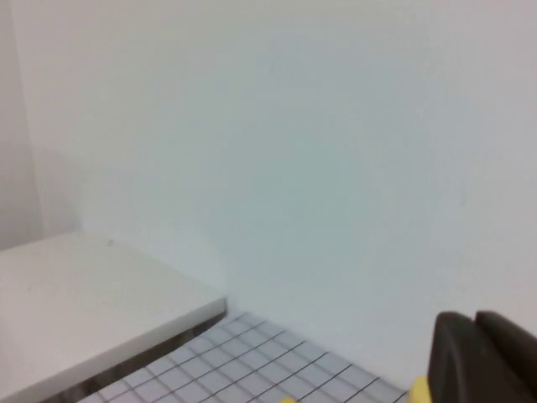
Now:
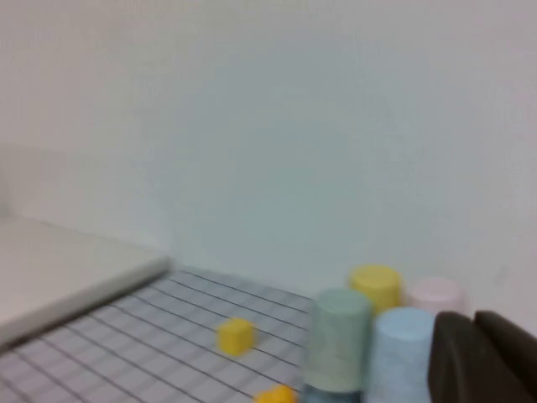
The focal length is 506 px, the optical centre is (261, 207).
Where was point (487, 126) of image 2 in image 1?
out of view
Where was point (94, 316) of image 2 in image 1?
[148, 369]
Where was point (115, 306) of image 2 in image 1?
[169, 358]
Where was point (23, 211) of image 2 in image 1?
[91, 228]
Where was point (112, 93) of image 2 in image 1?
[178, 130]
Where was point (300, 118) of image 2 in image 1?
[369, 185]
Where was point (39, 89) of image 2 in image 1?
[109, 116]
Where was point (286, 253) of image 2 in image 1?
[346, 318]
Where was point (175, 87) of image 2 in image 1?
[240, 134]
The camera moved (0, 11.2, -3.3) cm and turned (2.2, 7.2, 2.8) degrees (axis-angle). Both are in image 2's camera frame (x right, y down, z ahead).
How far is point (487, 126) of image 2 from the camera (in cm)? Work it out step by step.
Same point in image 1: out of view, so can't triangulate
Depth ≈ 54.5 cm
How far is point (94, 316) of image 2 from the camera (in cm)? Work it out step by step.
Same point in image 1: (148, 369)
Lens distortion: small
With the camera's turn undone = (148, 369) rotated by (-2.2, -7.2, -2.8) degrees = (86, 404)
Disparity in y = 404 − 316 = 88 px
Pixels from centre = 404 − 207 = 197 px
Depth = (focal length × move down − pixels from centre × move ahead) / disparity = (506 × 11.2 − 197 × (-3.3)) / 88 = (5667.2 − (-650.1)) / 88 = 6317.3 / 88 = 71.8 cm
